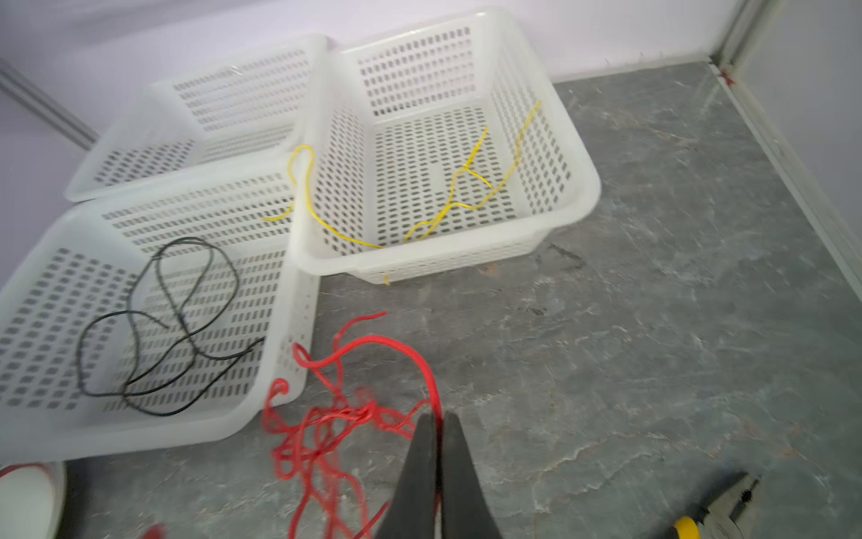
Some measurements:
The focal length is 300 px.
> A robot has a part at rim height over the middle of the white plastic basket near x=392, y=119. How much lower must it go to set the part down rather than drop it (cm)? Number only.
10.0
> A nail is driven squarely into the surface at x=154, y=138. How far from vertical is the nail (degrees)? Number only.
78
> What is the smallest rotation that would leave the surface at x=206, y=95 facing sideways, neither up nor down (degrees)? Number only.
12
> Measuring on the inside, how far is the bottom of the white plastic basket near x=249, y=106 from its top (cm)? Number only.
9.8
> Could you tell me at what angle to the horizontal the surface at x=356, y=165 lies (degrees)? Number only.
72
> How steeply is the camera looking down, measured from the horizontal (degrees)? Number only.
59
